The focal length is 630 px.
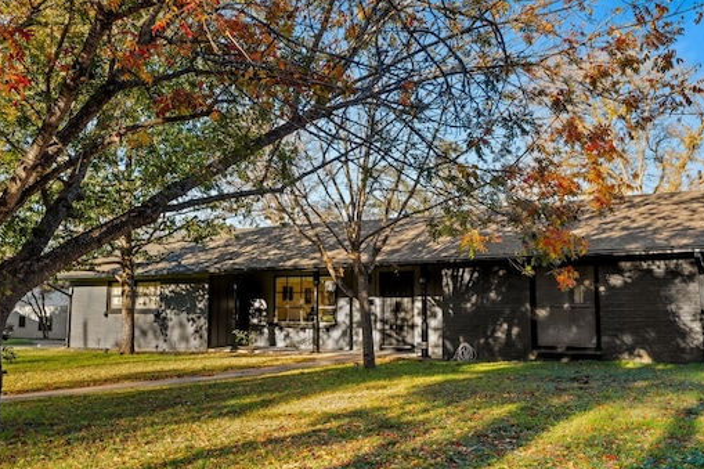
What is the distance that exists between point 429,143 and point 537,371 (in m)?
8.23

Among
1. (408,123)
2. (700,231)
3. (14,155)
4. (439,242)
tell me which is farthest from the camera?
(439,242)

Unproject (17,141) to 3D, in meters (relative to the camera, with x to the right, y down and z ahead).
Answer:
(-6.00, -1.66, 11.30)

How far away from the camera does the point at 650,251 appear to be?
1336 centimetres

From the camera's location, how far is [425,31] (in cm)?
517

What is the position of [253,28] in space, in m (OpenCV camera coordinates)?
(-1.05, -2.19, 6.74)

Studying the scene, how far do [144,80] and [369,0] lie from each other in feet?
8.61

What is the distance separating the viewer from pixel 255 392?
1033 cm

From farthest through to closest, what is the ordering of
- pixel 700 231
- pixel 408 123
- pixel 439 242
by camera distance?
pixel 439 242
pixel 700 231
pixel 408 123

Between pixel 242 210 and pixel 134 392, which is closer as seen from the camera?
pixel 134 392

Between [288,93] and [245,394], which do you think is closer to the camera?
[288,93]

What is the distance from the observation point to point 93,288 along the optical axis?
2293 cm

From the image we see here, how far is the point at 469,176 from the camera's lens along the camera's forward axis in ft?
21.9

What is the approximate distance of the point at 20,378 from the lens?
496 inches

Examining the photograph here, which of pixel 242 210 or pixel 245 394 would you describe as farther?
pixel 242 210

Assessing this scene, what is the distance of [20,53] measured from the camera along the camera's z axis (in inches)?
213

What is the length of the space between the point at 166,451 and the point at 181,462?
0.54m

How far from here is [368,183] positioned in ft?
43.1

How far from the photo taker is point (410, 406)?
8.49m

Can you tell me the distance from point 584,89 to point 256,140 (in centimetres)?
368

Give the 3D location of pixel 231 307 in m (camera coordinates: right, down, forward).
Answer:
(-3.94, 2.40, 20.75)

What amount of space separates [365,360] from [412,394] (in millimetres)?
4091

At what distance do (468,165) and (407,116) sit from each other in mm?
883
